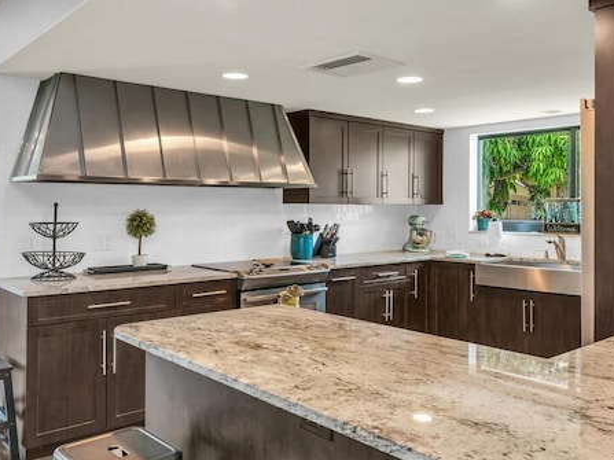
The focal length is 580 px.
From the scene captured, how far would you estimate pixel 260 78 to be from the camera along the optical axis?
369 cm

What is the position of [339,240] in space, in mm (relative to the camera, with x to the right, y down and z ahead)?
(321, 106, 5681)

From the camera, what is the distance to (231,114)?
436 cm

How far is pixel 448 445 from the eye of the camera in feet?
3.39

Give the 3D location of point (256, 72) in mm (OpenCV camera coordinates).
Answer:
(-309, -960, 3490)

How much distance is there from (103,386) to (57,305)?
22.7 inches

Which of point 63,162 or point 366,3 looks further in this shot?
point 63,162

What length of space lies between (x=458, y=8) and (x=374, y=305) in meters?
3.02

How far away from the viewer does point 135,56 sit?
10.2ft

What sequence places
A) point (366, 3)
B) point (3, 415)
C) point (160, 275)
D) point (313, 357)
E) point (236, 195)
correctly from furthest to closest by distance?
1. point (236, 195)
2. point (160, 275)
3. point (3, 415)
4. point (366, 3)
5. point (313, 357)

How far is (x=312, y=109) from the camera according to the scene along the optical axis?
4860mm

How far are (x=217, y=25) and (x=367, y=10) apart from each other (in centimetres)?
67

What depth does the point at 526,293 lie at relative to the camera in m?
4.75

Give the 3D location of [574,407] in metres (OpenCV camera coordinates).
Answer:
(0.57, 0.38, 1.25)

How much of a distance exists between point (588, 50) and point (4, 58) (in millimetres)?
3135

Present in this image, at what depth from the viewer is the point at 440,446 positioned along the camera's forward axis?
1.03m

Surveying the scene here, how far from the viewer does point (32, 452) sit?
3.14 metres

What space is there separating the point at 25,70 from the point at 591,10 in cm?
302

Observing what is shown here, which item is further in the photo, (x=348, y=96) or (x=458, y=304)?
(x=458, y=304)

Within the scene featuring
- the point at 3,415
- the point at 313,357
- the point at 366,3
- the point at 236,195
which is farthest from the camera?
the point at 236,195

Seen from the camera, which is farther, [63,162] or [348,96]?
[348,96]

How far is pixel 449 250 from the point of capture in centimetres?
606

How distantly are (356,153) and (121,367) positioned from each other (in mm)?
2841
